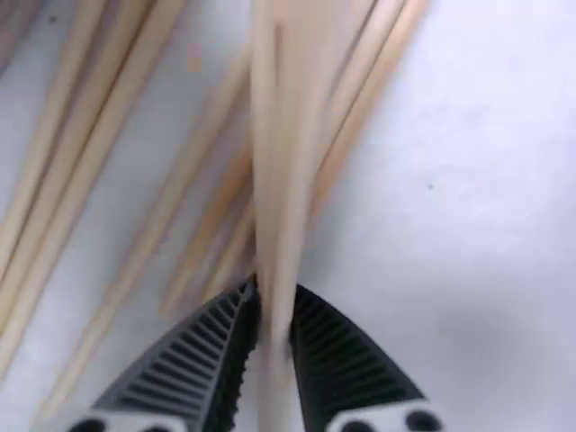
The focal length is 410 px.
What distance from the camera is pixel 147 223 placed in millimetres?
120

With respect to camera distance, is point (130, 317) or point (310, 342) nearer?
point (310, 342)

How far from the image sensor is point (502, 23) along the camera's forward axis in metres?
0.097

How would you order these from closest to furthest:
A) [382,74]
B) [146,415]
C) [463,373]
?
[146,415], [382,74], [463,373]

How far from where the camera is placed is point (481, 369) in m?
0.132

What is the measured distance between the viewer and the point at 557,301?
122mm

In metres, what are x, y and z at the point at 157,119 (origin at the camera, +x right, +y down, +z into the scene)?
(-0.032, -0.024, 0.109)

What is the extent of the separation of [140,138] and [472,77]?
87mm

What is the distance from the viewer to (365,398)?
0.285ft

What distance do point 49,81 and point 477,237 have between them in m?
0.123

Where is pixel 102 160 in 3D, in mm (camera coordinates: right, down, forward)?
(-48, -14, 113)

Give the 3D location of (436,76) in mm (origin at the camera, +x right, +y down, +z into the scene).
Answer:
(39, -33, 103)

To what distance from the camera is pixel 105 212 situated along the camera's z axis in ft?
0.393

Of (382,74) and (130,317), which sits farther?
(130,317)

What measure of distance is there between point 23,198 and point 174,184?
0.142ft

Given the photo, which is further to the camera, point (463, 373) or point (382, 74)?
point (463, 373)

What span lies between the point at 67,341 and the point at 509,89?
15.3 cm

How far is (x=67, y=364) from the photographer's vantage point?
0.469ft

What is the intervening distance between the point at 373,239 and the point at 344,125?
0.035m

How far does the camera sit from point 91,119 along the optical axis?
10.8 centimetres

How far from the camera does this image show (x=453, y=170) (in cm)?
11.2

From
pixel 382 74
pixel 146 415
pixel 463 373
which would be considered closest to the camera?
pixel 146 415

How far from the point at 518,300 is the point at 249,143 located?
9.3 centimetres
